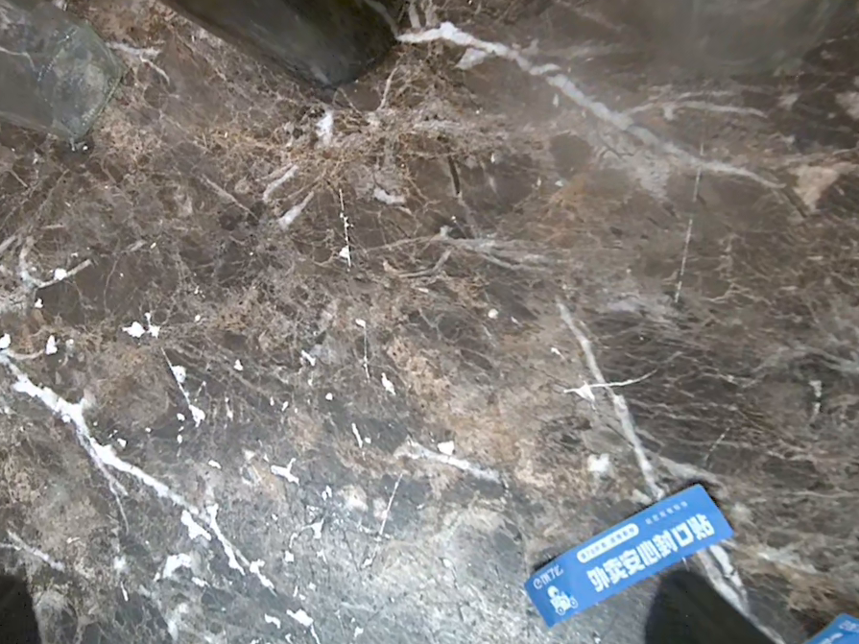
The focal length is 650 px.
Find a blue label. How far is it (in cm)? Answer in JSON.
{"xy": [680, 526], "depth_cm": 24.3}
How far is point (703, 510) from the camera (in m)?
0.24
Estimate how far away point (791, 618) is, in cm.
22.8
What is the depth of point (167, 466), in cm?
33.8
